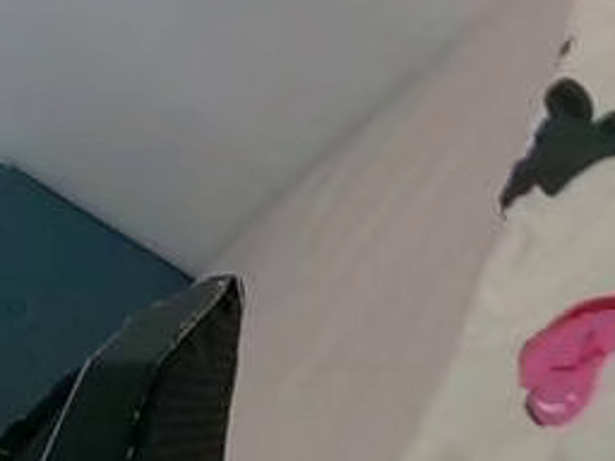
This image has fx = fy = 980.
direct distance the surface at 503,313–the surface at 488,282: 0.040m.
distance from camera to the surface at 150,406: 0.084m.
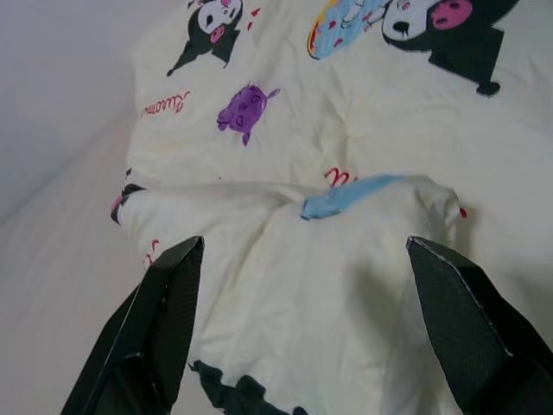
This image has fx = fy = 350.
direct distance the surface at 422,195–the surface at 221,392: 0.226m.
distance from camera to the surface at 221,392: 0.291m.
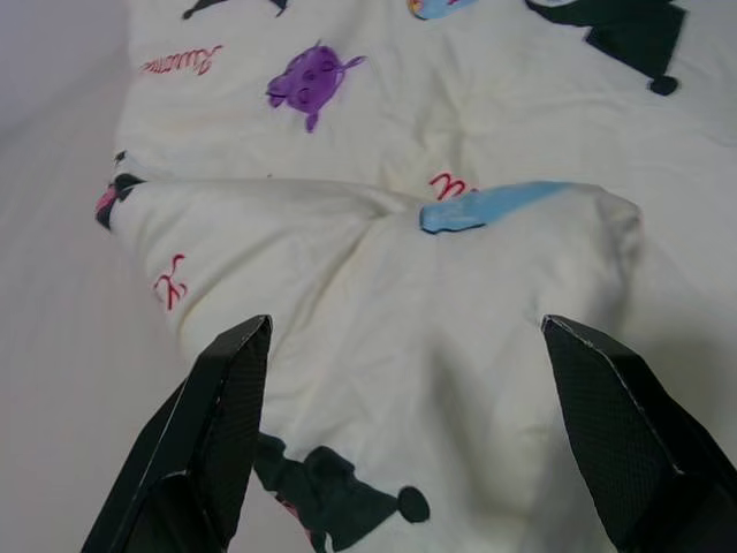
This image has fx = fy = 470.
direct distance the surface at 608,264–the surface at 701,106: 0.187m.
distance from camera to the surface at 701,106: 0.293m.
